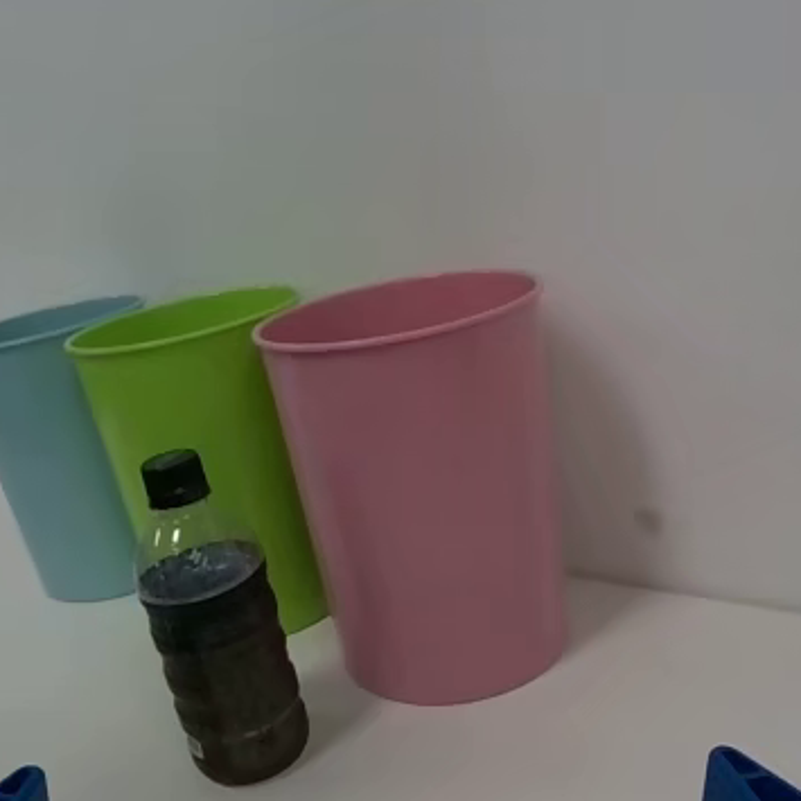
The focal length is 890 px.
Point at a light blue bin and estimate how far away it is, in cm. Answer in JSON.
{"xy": [41, 450], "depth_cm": 67.1}
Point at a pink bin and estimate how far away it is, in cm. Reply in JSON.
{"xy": [427, 481], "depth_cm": 45.9}
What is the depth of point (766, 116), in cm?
43.5
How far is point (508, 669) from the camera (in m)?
0.52
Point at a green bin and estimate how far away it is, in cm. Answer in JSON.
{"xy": [215, 438], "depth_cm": 55.6}
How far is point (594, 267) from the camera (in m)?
0.52
